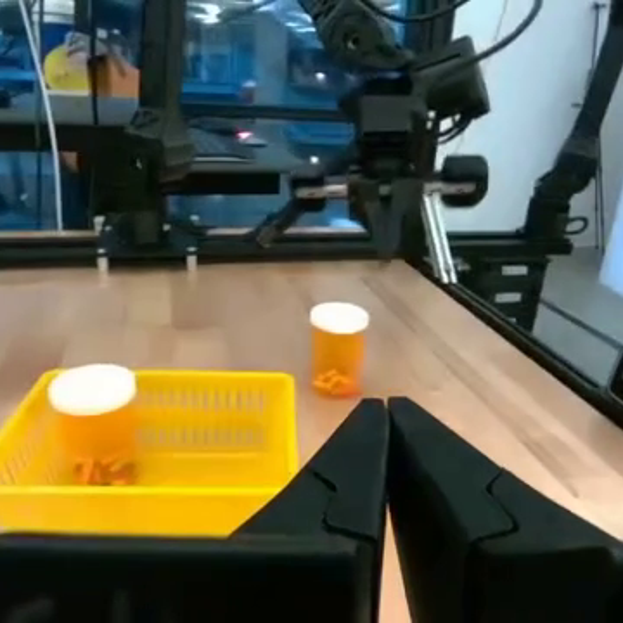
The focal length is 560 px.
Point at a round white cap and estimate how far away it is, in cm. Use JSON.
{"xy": [340, 319], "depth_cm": 43.1}
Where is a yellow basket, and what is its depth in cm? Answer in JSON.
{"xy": [215, 416], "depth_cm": 35.9}
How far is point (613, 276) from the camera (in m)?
2.70
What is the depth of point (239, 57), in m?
2.81
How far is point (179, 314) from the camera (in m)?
0.58
